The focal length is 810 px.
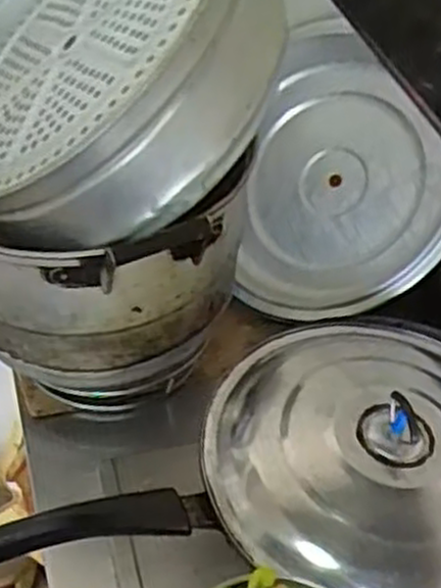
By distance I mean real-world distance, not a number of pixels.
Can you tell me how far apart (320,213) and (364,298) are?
0.155m

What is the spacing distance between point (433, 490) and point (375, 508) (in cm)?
5.0

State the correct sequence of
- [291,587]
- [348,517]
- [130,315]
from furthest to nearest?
[130,315] > [348,517] > [291,587]

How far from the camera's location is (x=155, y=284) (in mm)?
763

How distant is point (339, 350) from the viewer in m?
0.738

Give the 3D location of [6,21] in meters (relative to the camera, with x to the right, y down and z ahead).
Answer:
(-0.228, -0.289, 0.898)

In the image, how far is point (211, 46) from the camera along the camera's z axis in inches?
24.95

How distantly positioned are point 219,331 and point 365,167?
273 mm

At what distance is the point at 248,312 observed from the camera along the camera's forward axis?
103.2cm

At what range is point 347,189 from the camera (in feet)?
3.374

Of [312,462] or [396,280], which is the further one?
[396,280]

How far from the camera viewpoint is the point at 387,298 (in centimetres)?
91.8

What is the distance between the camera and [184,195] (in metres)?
0.672

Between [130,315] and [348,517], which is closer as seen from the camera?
[348,517]

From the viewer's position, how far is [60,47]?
77.1 centimetres

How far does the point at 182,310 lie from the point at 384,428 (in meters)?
0.243

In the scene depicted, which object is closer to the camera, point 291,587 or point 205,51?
point 291,587

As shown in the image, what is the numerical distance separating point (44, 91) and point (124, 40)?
0.097 meters

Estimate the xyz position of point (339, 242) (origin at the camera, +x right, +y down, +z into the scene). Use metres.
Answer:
(0.149, -0.063, 1.019)

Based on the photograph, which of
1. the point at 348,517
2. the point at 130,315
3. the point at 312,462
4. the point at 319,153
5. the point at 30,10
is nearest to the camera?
the point at 348,517

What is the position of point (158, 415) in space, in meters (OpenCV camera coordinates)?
(-0.070, 0.139, 0.913)

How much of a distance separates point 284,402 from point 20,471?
75.0 centimetres

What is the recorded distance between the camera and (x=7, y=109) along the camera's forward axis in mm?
776
